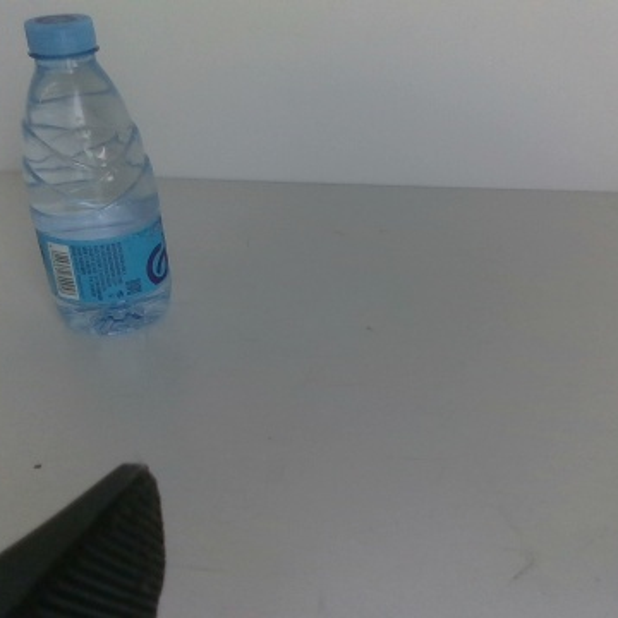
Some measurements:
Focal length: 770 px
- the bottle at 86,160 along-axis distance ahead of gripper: 29 cm.
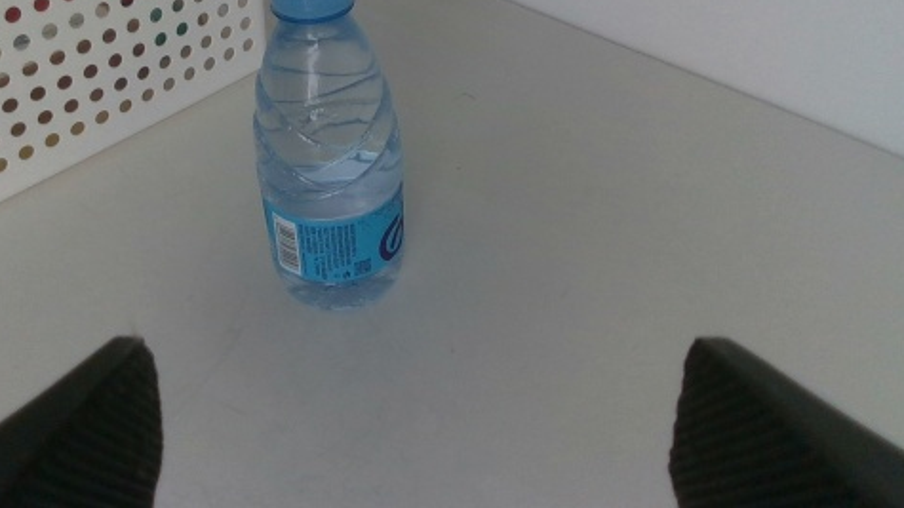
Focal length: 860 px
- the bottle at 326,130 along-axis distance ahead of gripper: 22 cm.
